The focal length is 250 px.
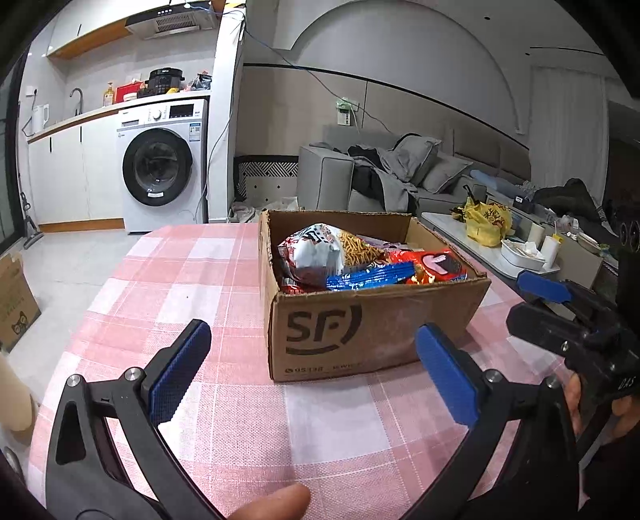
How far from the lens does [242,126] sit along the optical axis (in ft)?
6.370

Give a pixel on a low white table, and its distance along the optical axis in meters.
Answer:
[480, 244], 1.047 meters

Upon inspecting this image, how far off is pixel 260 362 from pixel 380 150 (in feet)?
7.577

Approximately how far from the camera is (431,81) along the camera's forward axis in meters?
1.976

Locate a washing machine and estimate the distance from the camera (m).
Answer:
(164,168), 1.497 m

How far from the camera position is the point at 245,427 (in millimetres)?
150

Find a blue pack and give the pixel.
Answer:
[368, 278]

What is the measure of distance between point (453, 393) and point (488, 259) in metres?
1.093

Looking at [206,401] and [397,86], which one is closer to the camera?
[206,401]

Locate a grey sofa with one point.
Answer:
(327, 180)

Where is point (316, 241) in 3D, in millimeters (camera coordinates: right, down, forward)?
(3, -8, 214)

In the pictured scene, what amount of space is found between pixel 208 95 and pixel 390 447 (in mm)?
1851

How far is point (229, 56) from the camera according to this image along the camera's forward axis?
1.219 m

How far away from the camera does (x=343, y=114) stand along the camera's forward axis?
2044mm

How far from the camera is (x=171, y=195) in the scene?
1.495 metres

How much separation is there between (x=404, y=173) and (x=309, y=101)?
1087 millimetres

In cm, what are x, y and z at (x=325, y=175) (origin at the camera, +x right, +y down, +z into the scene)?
(9.1, -53.8, 171.0)

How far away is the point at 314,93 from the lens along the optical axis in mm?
1911

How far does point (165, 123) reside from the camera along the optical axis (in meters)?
1.286

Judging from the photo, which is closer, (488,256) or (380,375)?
(380,375)

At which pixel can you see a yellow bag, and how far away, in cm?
(488, 220), 102.1 cm

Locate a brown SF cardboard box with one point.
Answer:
(360, 328)

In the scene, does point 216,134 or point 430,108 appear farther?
point 430,108
